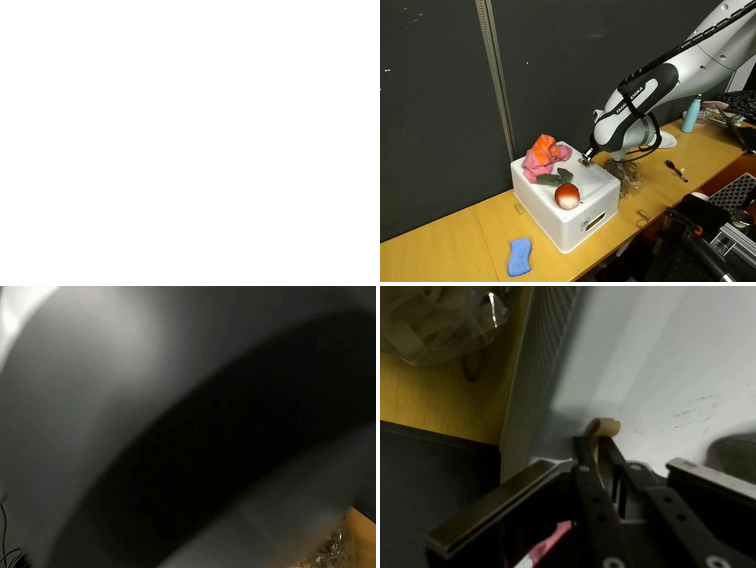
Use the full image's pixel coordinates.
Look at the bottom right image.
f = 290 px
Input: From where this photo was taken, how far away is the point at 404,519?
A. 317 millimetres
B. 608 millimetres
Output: A
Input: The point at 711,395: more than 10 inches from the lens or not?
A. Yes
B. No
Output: B
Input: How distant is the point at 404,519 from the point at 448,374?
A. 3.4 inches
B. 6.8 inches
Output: B
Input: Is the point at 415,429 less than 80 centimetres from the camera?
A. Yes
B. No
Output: A
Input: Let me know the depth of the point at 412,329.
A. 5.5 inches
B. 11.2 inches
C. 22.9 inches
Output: A
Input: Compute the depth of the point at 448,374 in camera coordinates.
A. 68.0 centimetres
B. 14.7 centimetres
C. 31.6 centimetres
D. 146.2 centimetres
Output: C
